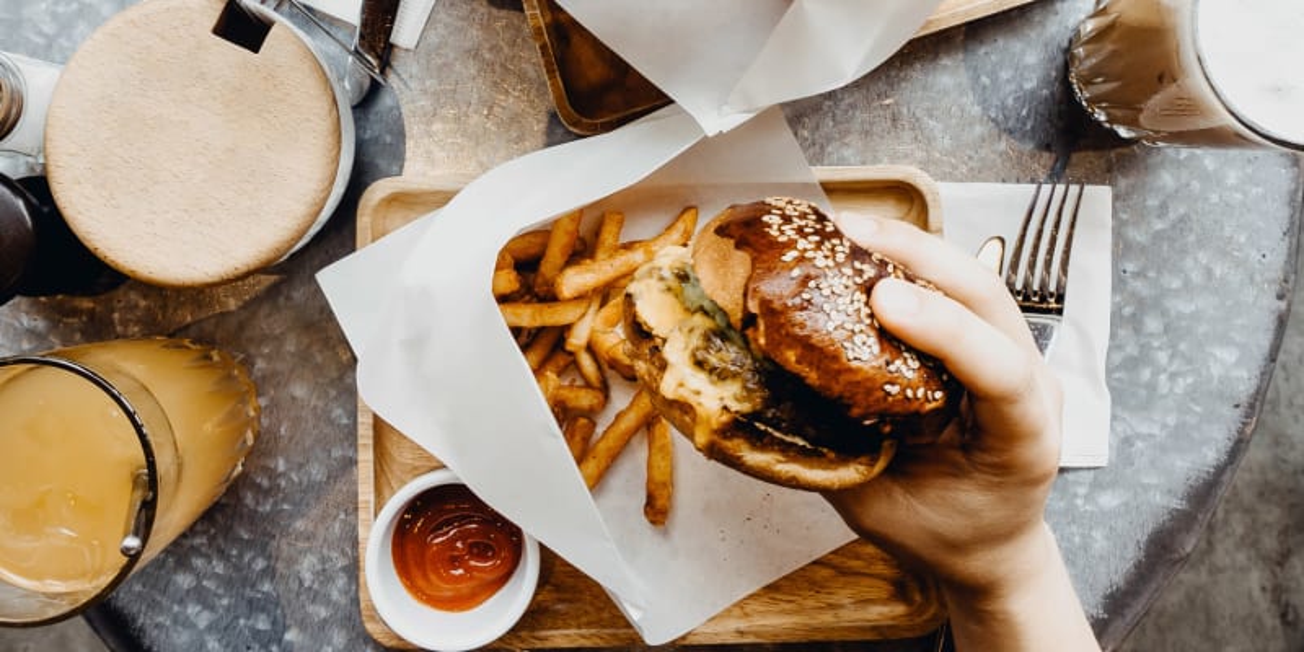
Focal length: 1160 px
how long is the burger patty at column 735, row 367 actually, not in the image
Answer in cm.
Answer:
9.3 cm
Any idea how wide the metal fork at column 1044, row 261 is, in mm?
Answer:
24 mm
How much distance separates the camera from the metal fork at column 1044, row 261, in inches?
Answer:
18.7 in
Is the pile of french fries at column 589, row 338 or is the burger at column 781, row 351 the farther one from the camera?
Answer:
the pile of french fries
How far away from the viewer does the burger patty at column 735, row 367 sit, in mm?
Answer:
382 mm
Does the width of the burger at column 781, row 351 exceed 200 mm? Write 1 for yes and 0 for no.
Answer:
0
